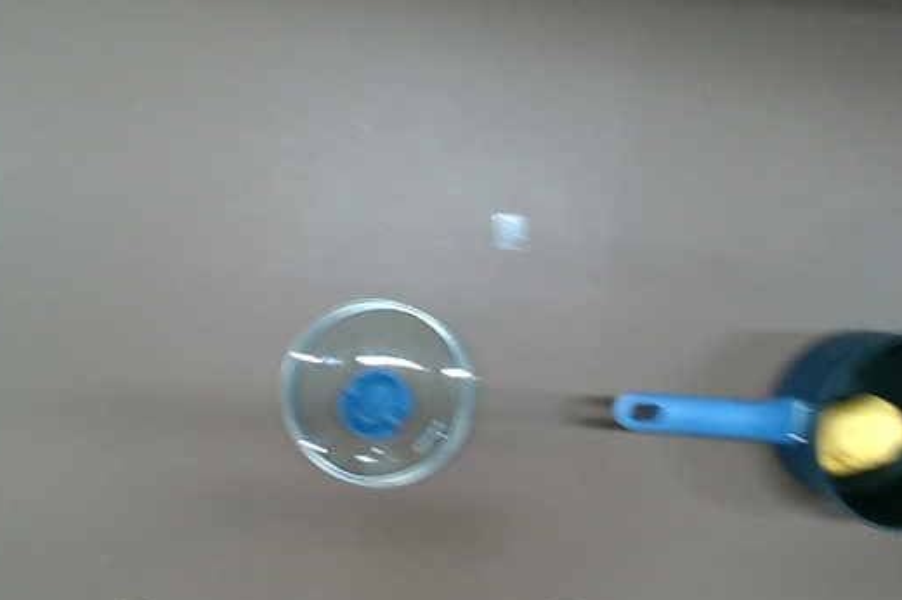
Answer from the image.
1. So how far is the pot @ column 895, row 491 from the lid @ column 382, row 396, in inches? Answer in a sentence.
Between the pot @ column 895, row 491 and the lid @ column 382, row 396, the distance is 18.8 inches.
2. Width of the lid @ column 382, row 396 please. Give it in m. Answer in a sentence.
The estimated width of the lid @ column 382, row 396 is 0.176 meters.
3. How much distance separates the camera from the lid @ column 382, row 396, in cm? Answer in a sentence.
The lid @ column 382, row 396 is at a depth of 55.7 centimeters.
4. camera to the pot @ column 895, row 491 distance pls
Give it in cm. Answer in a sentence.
The pot @ column 895, row 491 is at a depth of 60.8 centimeters.
